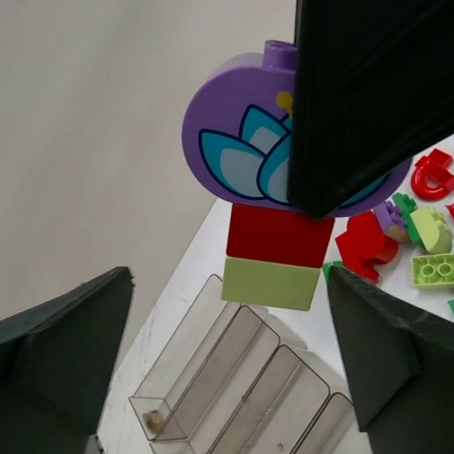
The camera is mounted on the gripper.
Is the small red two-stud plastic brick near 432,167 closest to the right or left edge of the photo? right
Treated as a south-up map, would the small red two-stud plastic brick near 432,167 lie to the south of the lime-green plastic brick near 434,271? yes
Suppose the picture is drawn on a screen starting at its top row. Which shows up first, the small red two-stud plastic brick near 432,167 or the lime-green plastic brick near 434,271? the small red two-stud plastic brick
